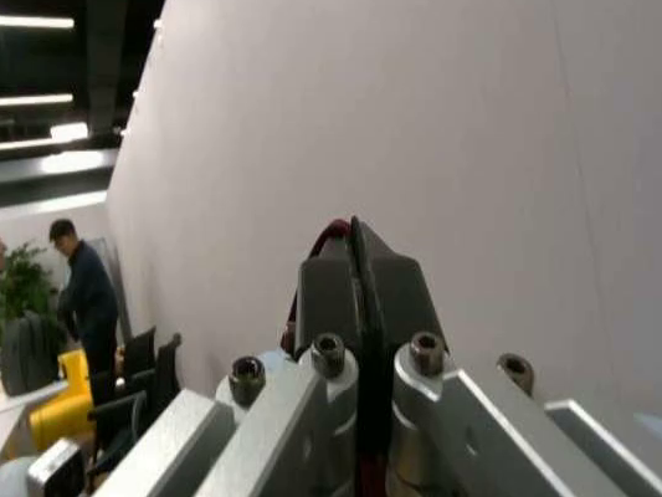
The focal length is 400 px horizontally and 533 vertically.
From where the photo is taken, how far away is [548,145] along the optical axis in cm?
60.6

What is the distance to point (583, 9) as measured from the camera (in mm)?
552

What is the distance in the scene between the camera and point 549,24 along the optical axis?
58.5 centimetres

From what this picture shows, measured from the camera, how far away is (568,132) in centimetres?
58.5

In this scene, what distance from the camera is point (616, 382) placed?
1.879ft

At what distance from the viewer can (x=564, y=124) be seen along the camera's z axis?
0.588m

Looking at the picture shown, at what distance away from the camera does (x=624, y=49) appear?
1.717 feet

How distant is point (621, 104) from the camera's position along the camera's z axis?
0.532 meters
